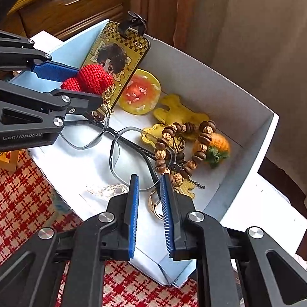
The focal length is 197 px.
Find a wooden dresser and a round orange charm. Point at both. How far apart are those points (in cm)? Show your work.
Wooden dresser: at (72, 1), depth ≈ 43.3 cm
Round orange charm: at (141, 90), depth ≈ 20.0 cm
Offset in the image plane ≈ 38.3 cm
Depth offset = 43.3 − 20.0 = 23.3 cm
Distance = √(offset in the image plane² + depth offset²) = √(38.3² + 23.3²) = 44.8 cm
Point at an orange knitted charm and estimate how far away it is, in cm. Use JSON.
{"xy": [216, 147], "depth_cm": 16.4}
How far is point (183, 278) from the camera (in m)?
0.082
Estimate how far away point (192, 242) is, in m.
0.068
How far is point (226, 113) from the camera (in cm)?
18.4
